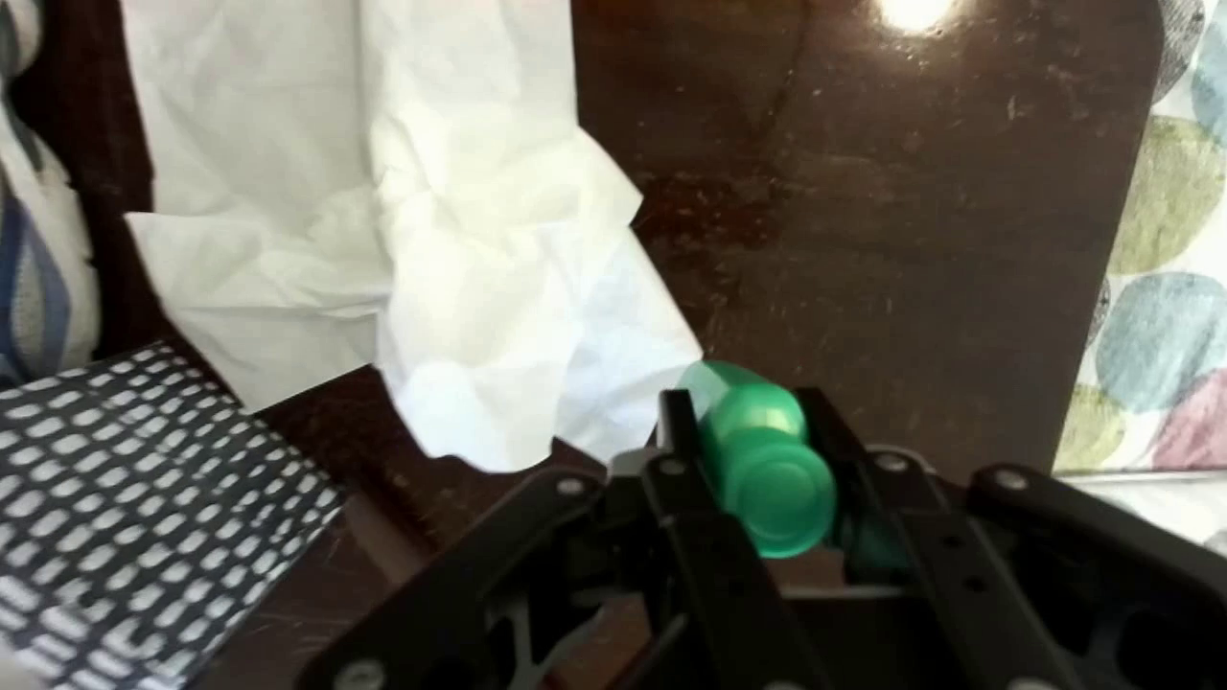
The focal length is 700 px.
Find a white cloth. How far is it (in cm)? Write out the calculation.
Location: (385, 223)
Opposite edges: (135, 235), (633, 235)
Apparent size = 633 - 135 = 498 px
Actual size ~ 19.6 cm
Distance from the camera = focal length * actual size / apparent size = 700 * 19.6 / 498 = 27.6 cm
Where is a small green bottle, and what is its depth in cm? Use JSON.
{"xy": [769, 475], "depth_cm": 12.9}
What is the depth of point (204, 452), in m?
0.28
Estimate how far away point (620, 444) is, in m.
0.32
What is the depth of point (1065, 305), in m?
0.30
